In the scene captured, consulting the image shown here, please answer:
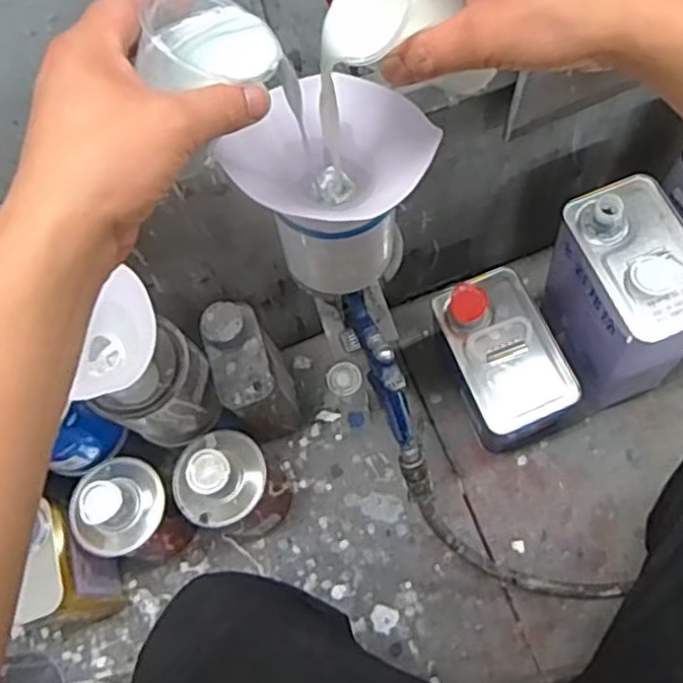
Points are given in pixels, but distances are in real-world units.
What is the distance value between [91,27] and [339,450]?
67.4 cm

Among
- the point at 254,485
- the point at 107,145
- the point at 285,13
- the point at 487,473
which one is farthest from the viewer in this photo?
the point at 487,473

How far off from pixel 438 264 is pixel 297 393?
25.6 cm

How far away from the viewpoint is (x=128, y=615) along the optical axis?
0.877 meters

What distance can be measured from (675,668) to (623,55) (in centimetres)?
47.4

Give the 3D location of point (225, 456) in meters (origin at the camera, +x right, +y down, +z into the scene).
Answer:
(-0.116, 0.116, 0.732)

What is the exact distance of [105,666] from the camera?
0.857 metres

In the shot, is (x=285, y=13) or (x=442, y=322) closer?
(x=285, y=13)

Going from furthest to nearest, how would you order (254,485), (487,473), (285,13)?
(487,473), (254,485), (285,13)

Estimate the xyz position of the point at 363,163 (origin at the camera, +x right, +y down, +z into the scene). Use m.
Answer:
(0.017, -0.128, 0.487)

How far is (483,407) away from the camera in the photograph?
2.526ft

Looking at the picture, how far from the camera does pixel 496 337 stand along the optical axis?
781mm

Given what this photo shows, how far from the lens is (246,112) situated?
32.4cm

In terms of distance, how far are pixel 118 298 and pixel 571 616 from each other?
61.5 cm

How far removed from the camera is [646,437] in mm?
865

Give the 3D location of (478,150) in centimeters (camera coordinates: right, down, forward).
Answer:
(14.2, -19.7, 69.0)

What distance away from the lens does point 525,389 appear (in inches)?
30.38

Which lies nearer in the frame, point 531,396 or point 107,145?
point 107,145

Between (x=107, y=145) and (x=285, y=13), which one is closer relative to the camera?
(x=107, y=145)

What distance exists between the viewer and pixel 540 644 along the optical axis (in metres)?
0.807

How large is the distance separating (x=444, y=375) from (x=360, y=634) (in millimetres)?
336

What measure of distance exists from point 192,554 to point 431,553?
293 millimetres

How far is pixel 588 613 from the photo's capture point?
81.3 centimetres
